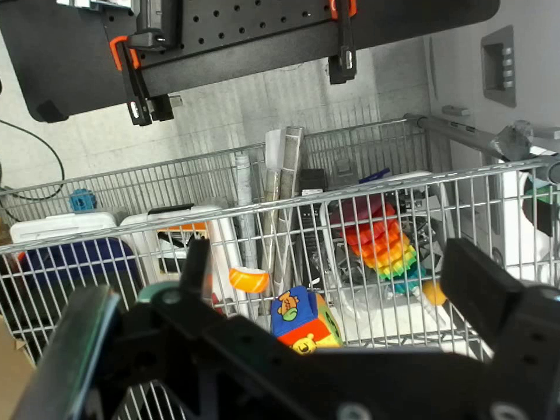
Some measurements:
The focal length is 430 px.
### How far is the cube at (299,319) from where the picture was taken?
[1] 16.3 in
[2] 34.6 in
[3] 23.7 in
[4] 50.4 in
3

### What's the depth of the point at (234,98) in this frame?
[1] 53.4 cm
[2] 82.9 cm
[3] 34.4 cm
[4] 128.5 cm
4

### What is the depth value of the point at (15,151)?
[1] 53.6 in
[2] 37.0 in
1

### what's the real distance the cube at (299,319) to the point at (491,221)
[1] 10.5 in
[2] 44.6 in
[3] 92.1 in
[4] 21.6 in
4

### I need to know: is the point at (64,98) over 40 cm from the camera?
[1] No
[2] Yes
2

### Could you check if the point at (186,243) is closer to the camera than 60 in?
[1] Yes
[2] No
1

